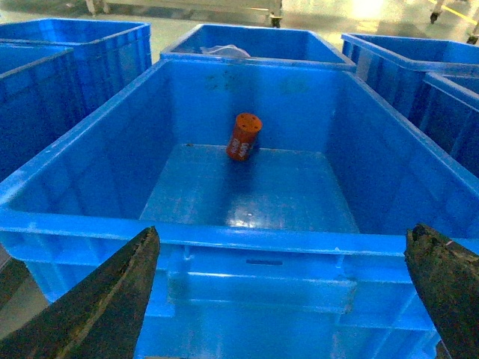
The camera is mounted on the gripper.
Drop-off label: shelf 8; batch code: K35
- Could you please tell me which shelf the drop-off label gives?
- Shelf 8
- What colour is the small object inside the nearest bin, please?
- Reddish brown
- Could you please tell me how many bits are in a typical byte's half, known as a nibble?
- Four bits
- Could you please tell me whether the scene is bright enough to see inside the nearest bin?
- Yes, the scene is lit well enough to see the inside of the nearest bin clearly.
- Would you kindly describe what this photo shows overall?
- A large blue plastic bin fills most of the view, with a small reddish-brown object inside it near the back wall. More blue bins stand around it, and dark gripper fingers reach in from the lower left and right.
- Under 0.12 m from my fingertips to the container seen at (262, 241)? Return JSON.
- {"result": true}
